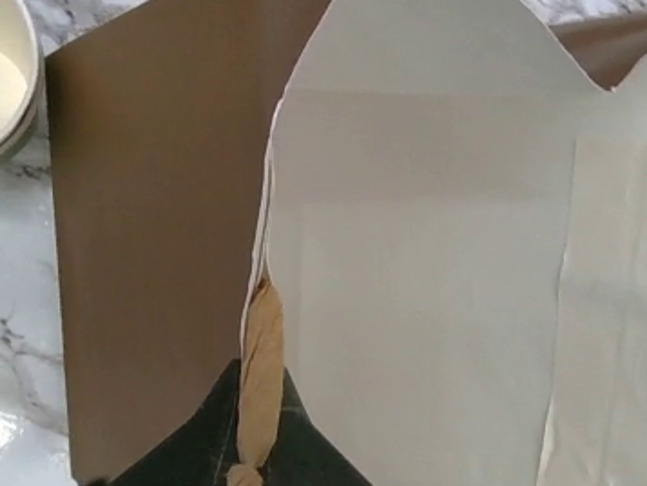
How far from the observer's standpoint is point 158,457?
0.09 metres

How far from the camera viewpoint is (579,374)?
0.29 meters

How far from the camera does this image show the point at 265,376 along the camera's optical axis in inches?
4.68

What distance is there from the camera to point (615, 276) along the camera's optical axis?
0.28 m

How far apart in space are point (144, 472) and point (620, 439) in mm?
246

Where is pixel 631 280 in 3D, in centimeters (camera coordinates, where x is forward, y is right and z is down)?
(27.8, 11.8, 1.5)

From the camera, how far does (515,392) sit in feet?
0.95

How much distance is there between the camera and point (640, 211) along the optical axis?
275 millimetres

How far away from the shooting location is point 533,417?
29.1 cm

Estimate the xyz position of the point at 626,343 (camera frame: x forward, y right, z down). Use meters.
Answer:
(0.280, 0.118, 0.039)

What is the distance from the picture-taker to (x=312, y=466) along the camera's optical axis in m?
0.09

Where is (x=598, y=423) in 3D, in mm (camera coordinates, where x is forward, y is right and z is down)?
(285, 110, 72)

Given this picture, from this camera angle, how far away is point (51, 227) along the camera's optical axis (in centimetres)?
38.8
